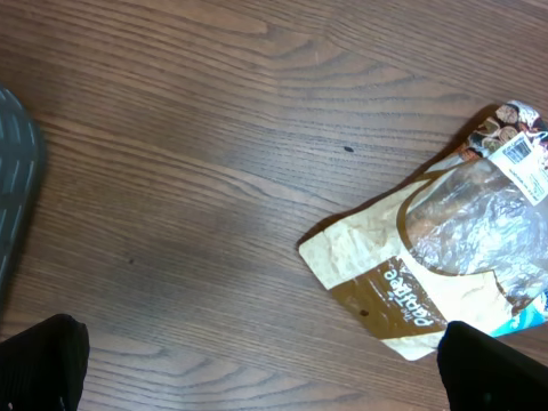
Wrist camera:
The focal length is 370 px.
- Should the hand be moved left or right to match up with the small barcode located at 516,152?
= right
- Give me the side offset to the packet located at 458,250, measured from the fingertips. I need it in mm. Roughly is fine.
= 150 right
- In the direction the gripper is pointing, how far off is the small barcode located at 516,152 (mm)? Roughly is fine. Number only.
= 206
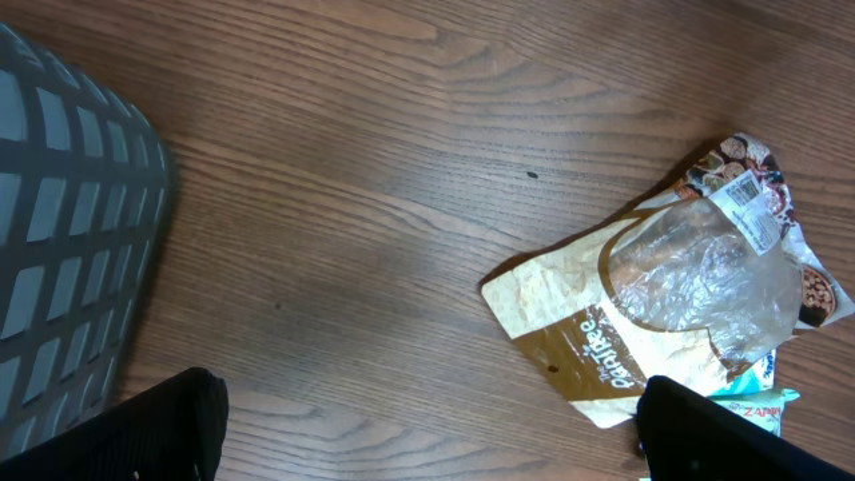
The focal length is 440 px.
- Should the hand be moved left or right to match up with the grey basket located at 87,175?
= left
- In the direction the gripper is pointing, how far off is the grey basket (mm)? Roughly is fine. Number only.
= 106
